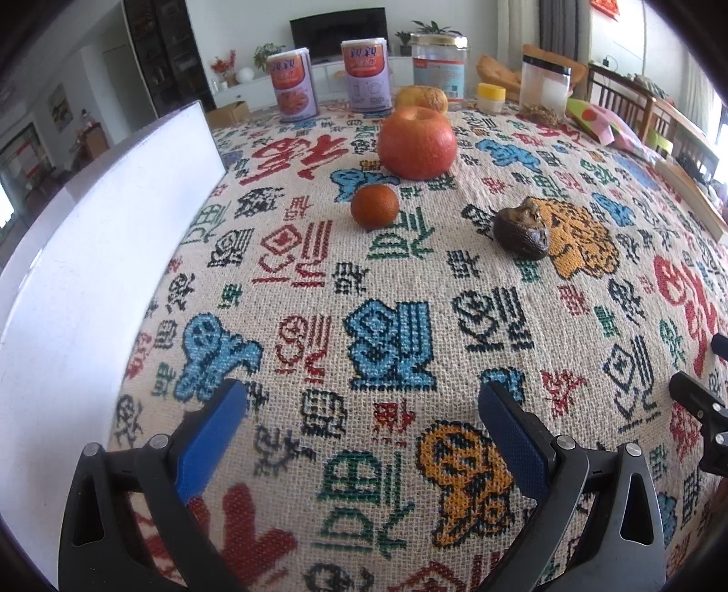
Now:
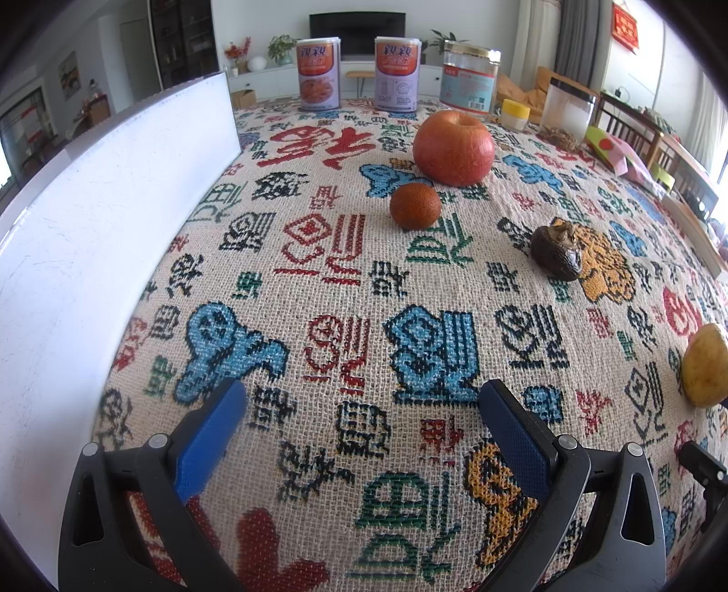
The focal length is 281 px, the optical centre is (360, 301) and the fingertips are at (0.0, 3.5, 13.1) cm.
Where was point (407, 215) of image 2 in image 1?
[366, 216]
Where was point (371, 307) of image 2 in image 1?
[333, 305]
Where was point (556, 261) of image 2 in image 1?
[517, 241]
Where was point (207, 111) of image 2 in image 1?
[187, 141]
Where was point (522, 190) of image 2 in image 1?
[493, 174]
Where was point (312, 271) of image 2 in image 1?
[283, 278]
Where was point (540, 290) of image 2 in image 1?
[503, 272]
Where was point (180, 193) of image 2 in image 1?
[171, 220]
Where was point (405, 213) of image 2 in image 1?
[363, 214]
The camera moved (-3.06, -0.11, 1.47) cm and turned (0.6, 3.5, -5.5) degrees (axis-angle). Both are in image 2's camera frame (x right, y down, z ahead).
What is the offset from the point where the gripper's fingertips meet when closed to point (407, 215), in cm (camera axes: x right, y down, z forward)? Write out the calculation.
Match in image 1: (366, 216)
Lens distortion: small
Corrected for the turn = (366, 216) rotated by (-0.6, -3.5, 5.5) degrees = (357, 219)
Shift in x = 357 - 407 = -50 px
Pixels from centre = 357 - 360 = -3 px
Depth = (focal length × move right - pixels from centre × move ahead) / shift = (281 × (-3.06) - (-3) × 1.47) / (-50) = (-859.86 - (-4.41)) / (-50) = -855.45 / (-50) = 17.1 cm
Right of the camera ≈ 3.0 cm
Down from the camera ≈ -5.5 cm
Offset = (right, down, depth) - fingertips = (3.0, -5.5, 17.1) - (0.0, 3.5, 13.1) = (3.0, -9.0, 4.0) cm
Between the fingers? no
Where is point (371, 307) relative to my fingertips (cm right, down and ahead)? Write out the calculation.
Match in image 1: (333, 305)
Lens distortion: small
Corrected for the turn = (333, 305) rotated by (-0.6, -3.5, 5.5) degrees = (315, 305)
Shift in x = 315 - 371 = -56 px
Pixels from centre = 315 - 360 = -45 px
Depth = (focal length × move right - pixels from centre × move ahead) / shift = (281 × (-3.06) - (-45) × 1.47) / (-56) = (-859.86 - (-66.15)) / (-56) = -793.71 / (-56) = 14.2 cm
Right of the camera = (x - centre x) × depth / focal length = (371 - 360) × 14.2 / 281 = 0.6 cm
Down from the camera = (y - centre y) × depth / focal length = (307 - 301) × 14.2 / 281 = 0.3 cm
Offset = (right, down, depth) - fingertips = (0.6, 0.3, 14.2) - (0.0, 3.5, 13.1) = (0.6, -3.2, 1.1) cm
Between the fingers? no
